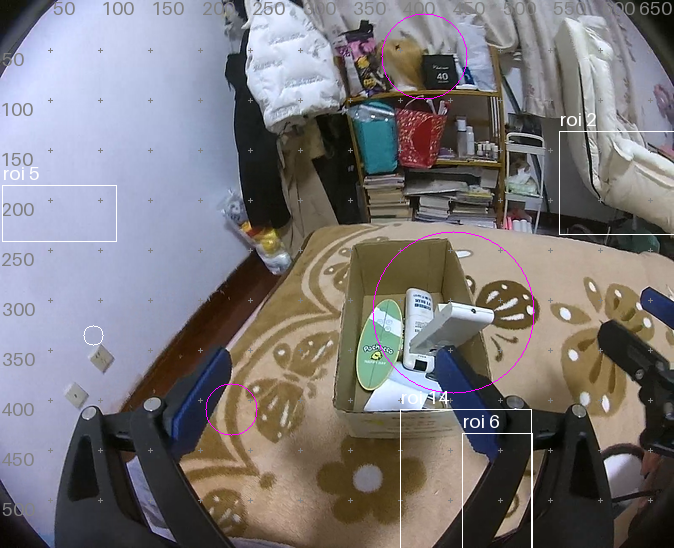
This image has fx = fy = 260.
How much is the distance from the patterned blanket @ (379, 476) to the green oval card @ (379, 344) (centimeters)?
17.0 cm
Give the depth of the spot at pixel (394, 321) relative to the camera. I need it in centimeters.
34.7 cm
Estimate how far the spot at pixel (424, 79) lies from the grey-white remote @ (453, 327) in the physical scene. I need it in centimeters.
109.6 cm
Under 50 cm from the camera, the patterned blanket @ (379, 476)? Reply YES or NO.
YES
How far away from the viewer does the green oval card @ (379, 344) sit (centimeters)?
32.5 cm
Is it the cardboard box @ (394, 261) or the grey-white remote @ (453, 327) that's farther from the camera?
The cardboard box
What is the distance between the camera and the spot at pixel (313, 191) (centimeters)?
115.3 cm
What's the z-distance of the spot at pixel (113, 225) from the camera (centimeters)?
69.1 cm
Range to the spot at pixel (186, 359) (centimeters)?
100.3 cm
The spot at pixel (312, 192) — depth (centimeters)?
115.6 cm
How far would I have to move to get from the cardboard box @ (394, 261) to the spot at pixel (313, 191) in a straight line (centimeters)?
86.8 cm
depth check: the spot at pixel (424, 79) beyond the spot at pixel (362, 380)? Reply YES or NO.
YES
